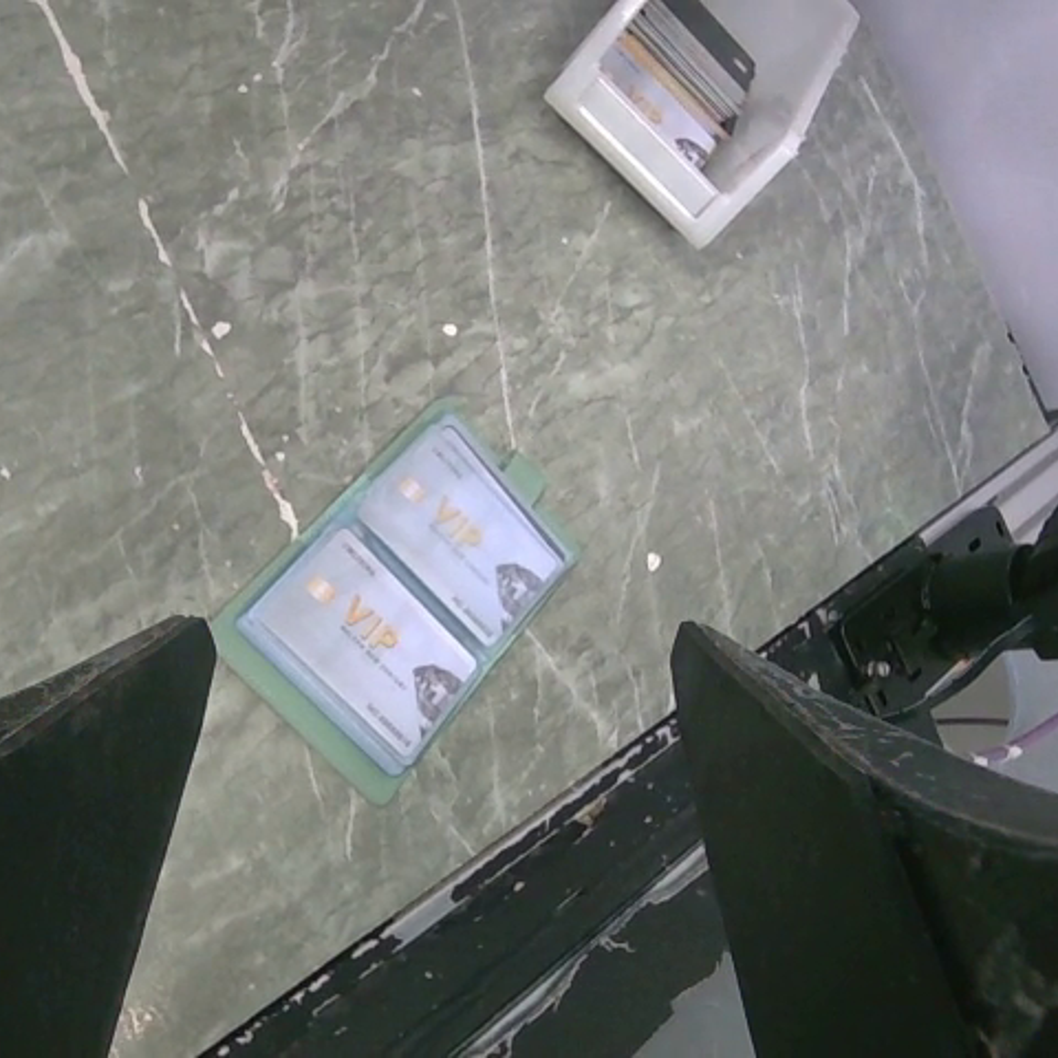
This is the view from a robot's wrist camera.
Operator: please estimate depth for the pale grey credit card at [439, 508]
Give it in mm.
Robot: ~387 mm
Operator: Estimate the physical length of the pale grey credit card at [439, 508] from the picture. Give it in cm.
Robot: ~9.0 cm
